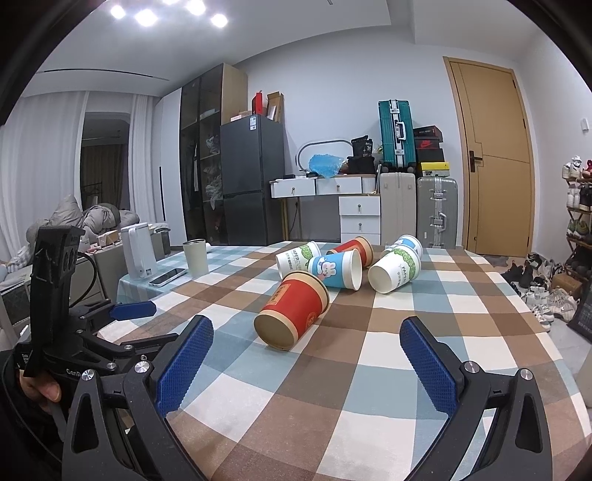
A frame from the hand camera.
depth from camera for the surface at [316, 210]
A. 1.36 m B. 0.75 m C. 2.47 m

C. 2.47 m

depth from camera for the surface at [161, 208]
A. 2.91 m B. 1.33 m C. 0.60 m

A. 2.91 m

depth from camera for the surface at [217, 210]
A. 9.25 m B. 4.92 m C. 2.62 m

C. 2.62 m

depth from camera for the surface at [225, 425]
A. 0.07 m B. 0.15 m

B. 0.15 m

depth from camera for the surface at [358, 116]
A. 2.07 m B. 4.32 m

A. 2.07 m

depth from camera for the surface at [369, 228]
A. 1.05 m B. 0.55 m C. 0.29 m D. 2.02 m

D. 2.02 m

